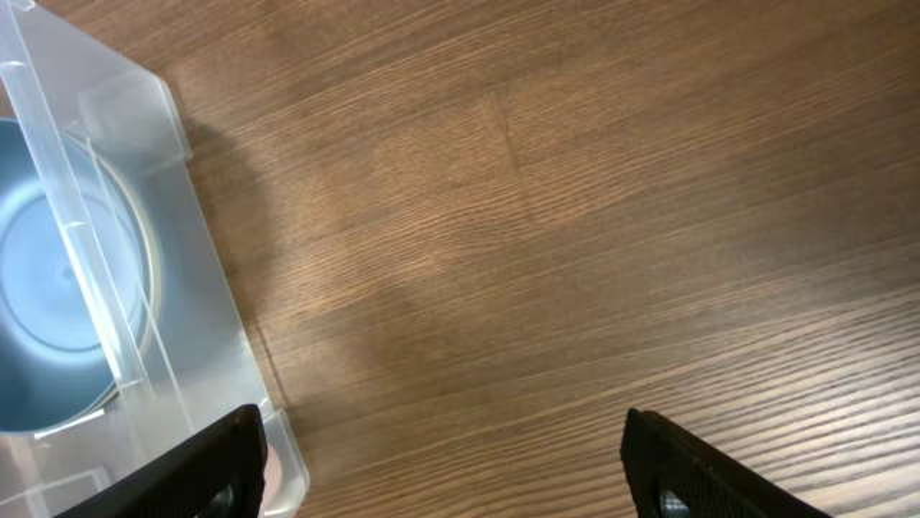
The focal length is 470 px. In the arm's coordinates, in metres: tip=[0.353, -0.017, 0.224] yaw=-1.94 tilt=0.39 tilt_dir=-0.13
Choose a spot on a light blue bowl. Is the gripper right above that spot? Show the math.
Light blue bowl: at (55, 374)
Going straight down, the gripper lands at: (490, 292)
Gap right in the picture ≈ -0.313 m
Gap up in the picture ≈ -0.062 m
Picture right, in the arm's axes = (cos(yaw), sin(yaw)) = (cos(-1.94), sin(-1.94)) = (-0.361, -0.933)
Picture up, in the arm's axes = (-sin(yaw), cos(yaw)) = (0.933, -0.361)
Move = gap right × picture right + gap up × picture up = -0.313 × (-0.361, -0.933) + (-0.062) × (0.933, -0.361) = (0.055, 0.314) m
Target = tip + move = (0.353, -0.017) + (0.055, 0.314) = (0.408, 0.297) m
Distance to move = √(0.055² + 0.314²) = 0.319 m
Lined up (within 0.02 m)? 0.319 ≥ 0.02, so no
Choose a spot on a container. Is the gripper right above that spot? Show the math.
Container: at (91, 108)
Going straight down, the gripper lands at: (490, 292)
Gap right in the picture ≈ -0.229 m
Gap up in the picture ≈ 0.112 m
Picture right, in the arm's axes = (cos(yaw), sin(yaw)) = (cos(-1.94), sin(-1.94)) = (-0.361, -0.933)
Picture up, in the arm's axes = (-sin(yaw), cos(yaw)) = (0.933, -0.361)
Move = gap right × picture right + gap up × picture up = -0.229 × (-0.361, -0.933) + 0.112 × (0.933, -0.361) = (0.187, 0.173) m
Target = tip + move = (0.353, -0.017) + (0.187, 0.173) = (0.540, 0.156) m
Distance to move = √(0.187² + 0.173²) = 0.255 m
Lined up (within 0.02 m)? 0.255 ≥ 0.02, so no
